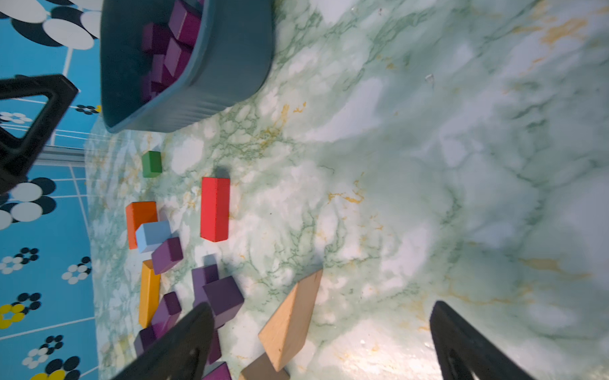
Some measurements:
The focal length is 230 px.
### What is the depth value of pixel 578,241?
Approx. 9.0 cm.

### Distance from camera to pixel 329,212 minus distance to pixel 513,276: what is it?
Approx. 6.0 cm.

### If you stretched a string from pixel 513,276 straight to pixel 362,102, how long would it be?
Approx. 11.9 cm.

